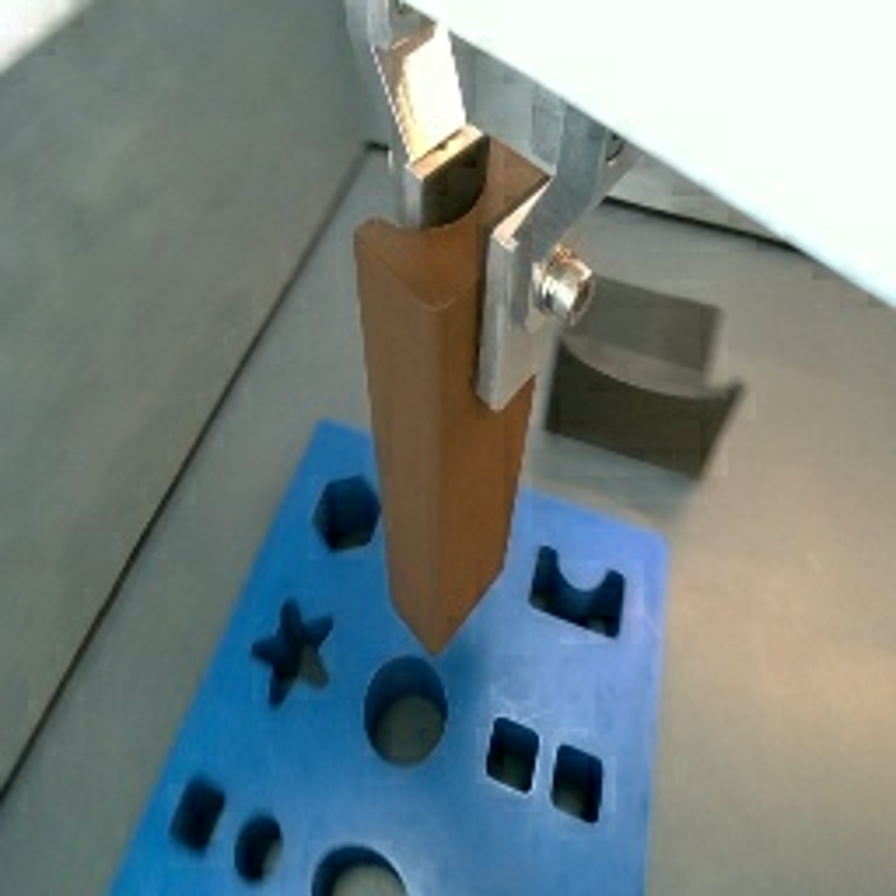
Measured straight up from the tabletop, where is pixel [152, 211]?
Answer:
about 13 cm
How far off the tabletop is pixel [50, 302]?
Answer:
about 14 cm
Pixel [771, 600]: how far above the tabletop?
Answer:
about 0 cm
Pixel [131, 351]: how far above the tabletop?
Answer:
about 9 cm
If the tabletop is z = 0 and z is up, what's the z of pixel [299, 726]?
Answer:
about 5 cm
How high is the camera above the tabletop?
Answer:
about 33 cm
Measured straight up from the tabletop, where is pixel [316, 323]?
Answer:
about 0 cm
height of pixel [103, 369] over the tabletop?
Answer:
about 9 cm
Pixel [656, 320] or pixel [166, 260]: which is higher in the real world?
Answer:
pixel [166, 260]
